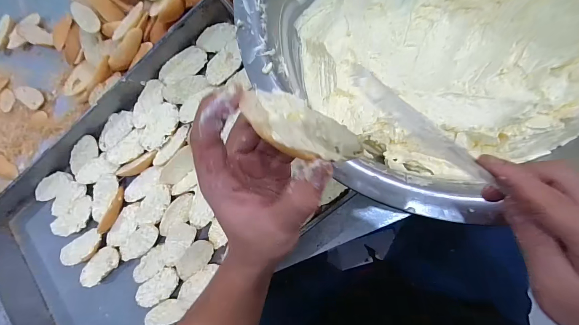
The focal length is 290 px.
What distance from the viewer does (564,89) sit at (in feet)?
1.07

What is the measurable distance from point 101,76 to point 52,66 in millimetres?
195

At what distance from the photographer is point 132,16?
0.47 metres

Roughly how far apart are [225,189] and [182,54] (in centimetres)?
37.7

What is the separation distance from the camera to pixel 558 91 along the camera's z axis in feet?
1.07

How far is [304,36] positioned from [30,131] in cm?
56.2

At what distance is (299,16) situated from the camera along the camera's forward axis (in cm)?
41.3

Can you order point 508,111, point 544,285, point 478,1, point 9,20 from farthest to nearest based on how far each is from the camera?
1. point 9,20
2. point 478,1
3. point 508,111
4. point 544,285

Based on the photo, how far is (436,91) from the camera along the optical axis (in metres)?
0.34

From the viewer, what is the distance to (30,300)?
0.51 meters

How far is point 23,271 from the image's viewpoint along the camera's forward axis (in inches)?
20.96

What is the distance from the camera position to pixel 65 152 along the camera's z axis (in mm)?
506

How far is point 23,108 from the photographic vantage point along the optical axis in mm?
570

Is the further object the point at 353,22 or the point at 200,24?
the point at 200,24

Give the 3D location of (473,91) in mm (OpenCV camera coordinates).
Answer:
(217, -85, 344)

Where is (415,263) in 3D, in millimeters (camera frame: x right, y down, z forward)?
(198, 159, 456)

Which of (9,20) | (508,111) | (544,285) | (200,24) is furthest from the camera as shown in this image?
(9,20)

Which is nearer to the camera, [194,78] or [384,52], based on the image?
[384,52]

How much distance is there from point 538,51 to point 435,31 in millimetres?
119

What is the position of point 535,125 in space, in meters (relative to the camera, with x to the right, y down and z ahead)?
(0.262, -0.040, 0.309)

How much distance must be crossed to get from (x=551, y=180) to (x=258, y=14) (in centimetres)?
30.1

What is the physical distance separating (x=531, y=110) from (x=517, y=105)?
0.043ft

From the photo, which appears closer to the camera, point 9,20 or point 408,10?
point 408,10
